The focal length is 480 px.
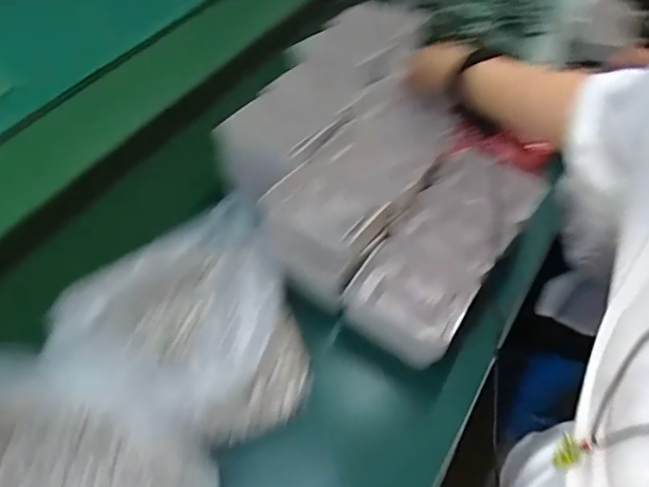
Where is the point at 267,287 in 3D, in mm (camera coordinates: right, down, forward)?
(-66, 51, 562)

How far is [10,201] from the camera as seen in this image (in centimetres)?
83.1

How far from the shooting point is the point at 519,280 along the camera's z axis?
66.1 cm

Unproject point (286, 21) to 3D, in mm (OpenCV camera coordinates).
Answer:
(-75, -443, 959)

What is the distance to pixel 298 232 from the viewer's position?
0.572 metres

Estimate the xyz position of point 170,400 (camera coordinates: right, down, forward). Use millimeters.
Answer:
(-153, 157, 482)

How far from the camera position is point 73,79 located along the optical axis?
132.9 cm

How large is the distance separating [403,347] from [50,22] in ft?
3.815

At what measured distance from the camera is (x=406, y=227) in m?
0.611

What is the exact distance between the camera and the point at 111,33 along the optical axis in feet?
4.154

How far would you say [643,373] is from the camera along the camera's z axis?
0.230 metres

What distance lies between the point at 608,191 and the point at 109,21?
124.4cm

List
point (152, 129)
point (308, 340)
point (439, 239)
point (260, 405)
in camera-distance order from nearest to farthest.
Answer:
1. point (260, 405)
2. point (439, 239)
3. point (308, 340)
4. point (152, 129)

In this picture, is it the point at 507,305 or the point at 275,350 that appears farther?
the point at 507,305

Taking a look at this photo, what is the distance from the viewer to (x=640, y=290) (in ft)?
0.899

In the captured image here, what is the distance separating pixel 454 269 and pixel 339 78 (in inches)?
12.94

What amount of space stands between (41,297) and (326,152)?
452mm

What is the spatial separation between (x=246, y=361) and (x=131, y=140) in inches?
18.67

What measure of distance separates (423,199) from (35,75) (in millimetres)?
1207

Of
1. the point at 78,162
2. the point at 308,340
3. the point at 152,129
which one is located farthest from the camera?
the point at 78,162

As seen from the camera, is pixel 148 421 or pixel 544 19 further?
pixel 544 19

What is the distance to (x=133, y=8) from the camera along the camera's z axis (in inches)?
46.68

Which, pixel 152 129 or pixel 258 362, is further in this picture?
pixel 152 129
